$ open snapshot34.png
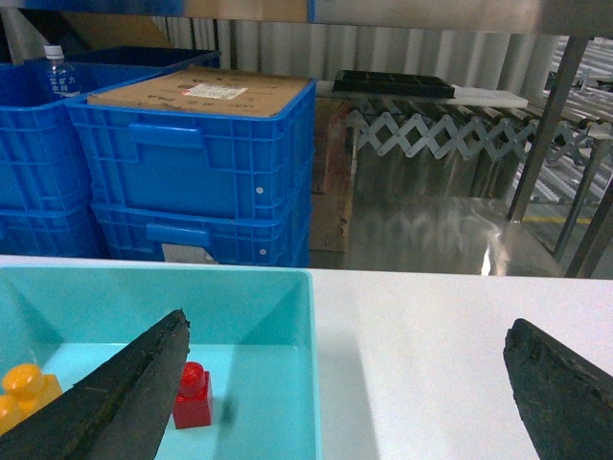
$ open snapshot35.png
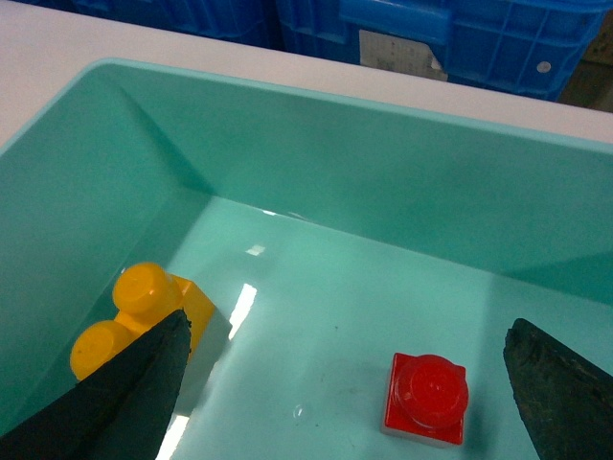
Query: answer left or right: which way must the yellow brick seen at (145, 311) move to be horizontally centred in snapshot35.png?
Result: Right
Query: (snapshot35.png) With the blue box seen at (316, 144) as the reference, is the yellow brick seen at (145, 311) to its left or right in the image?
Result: Left
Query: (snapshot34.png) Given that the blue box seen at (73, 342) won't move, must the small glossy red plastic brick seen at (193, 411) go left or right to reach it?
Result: Left
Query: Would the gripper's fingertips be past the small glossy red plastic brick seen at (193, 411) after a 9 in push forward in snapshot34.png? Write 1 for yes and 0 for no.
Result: 1
